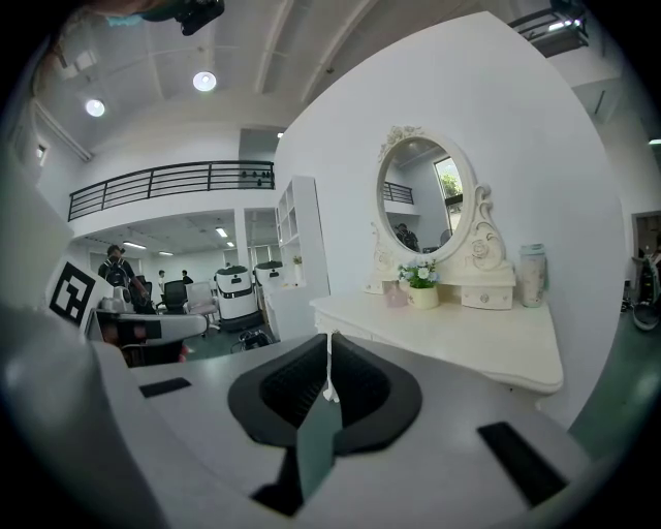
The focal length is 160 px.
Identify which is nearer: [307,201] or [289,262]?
[307,201]

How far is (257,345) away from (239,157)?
169.88 inches

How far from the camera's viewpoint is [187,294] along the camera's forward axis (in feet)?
7.086

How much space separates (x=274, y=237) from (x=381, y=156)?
3.741m

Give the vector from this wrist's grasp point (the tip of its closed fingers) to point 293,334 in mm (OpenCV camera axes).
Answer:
(-355, 660, 1312)

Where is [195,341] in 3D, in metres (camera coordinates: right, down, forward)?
(-2.125, 1.263, 1.833)

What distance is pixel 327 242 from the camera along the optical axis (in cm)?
152.3

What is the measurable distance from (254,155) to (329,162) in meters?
3.524

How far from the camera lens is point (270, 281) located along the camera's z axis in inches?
100.09

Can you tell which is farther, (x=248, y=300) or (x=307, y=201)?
(x=248, y=300)

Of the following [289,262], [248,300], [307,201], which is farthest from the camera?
[248,300]

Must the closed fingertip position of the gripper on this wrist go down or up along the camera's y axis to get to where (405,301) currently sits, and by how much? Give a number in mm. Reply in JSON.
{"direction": "down", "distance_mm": 106}

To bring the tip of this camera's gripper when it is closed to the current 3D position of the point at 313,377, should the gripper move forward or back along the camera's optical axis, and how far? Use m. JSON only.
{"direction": "back", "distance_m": 0.022}

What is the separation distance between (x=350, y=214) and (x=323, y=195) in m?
0.486

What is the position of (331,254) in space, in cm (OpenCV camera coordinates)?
(0.0, -6.3, 151.1)

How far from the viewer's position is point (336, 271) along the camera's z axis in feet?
4.803

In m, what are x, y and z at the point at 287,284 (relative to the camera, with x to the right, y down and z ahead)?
(-0.483, 0.262, 1.693)

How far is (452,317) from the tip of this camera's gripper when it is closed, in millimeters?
489

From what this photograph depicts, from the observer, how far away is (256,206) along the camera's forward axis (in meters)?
3.234

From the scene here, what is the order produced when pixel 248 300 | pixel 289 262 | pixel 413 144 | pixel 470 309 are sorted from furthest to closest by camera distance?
1. pixel 248 300
2. pixel 289 262
3. pixel 413 144
4. pixel 470 309

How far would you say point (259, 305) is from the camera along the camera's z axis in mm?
2626

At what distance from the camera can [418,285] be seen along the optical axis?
50.9cm

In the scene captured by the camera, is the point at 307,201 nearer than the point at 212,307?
Yes

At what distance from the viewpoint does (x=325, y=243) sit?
1.561 meters

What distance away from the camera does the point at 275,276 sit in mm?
2638

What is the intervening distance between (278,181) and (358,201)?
110.39 inches

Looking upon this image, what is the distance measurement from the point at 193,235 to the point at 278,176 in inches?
118.31
